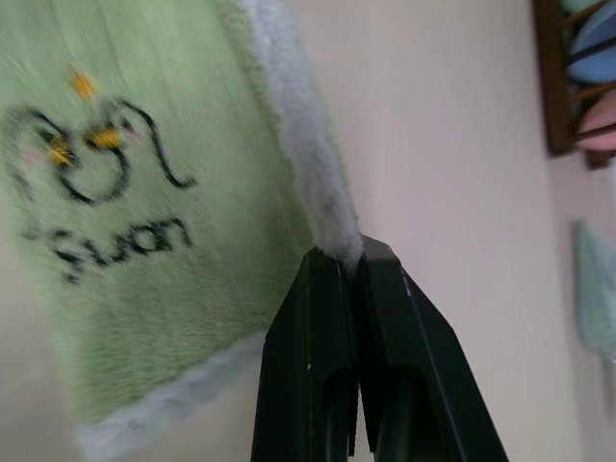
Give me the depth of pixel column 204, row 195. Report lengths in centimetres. 10.8 cm
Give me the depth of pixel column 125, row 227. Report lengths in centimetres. 10.0 cm
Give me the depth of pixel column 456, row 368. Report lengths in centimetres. 6.2 cm
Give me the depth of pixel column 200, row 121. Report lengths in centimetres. 11.0 cm
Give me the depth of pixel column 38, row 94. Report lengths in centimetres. 10.3 cm
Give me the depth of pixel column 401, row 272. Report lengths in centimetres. 7.3 cm
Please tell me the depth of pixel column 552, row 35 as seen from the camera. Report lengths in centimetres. 35.2 cm
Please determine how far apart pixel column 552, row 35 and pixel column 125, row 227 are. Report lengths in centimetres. 41.8 cm
